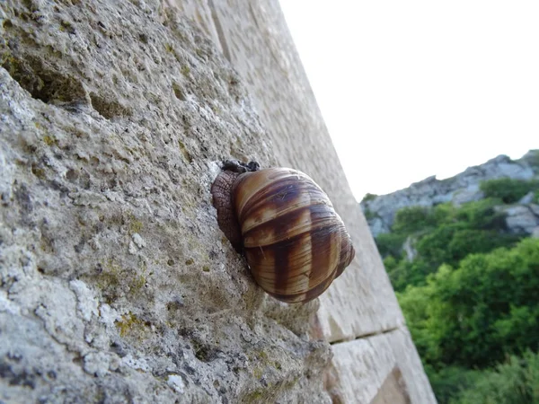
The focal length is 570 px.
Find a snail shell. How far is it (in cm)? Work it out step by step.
Location: (284, 231)
Endpoints: (226, 171), (331, 281)
Size in the image = sqrt((331 - 226)^2 + (281 - 171)^2) = 152 px
Actual size ≈ 4.0 cm
Depth = focal length * actual size / size in the image = 570 * 4.0 / 152 = 15.0 cm
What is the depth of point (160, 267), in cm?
14.9
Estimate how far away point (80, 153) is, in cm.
14.8
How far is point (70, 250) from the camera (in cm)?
14.7
